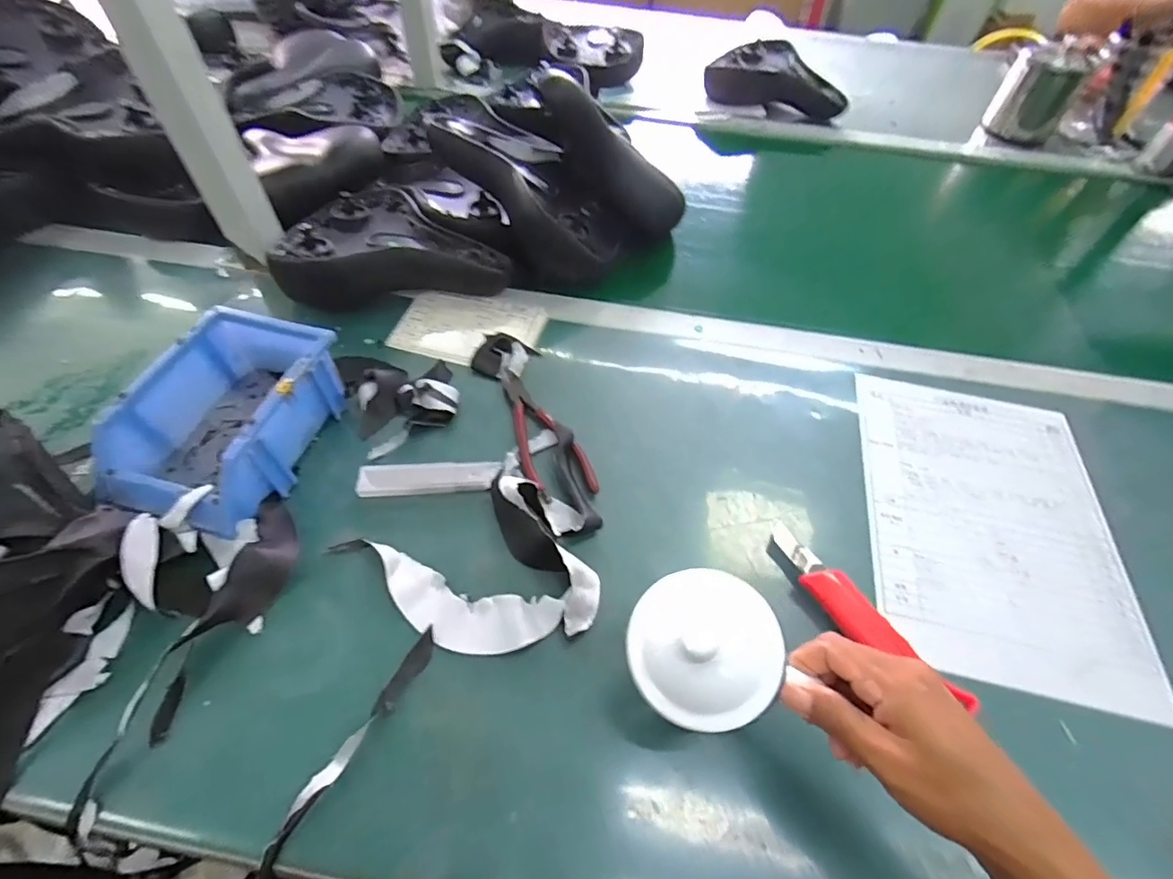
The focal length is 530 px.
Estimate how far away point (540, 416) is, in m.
0.477
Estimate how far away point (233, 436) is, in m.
0.402
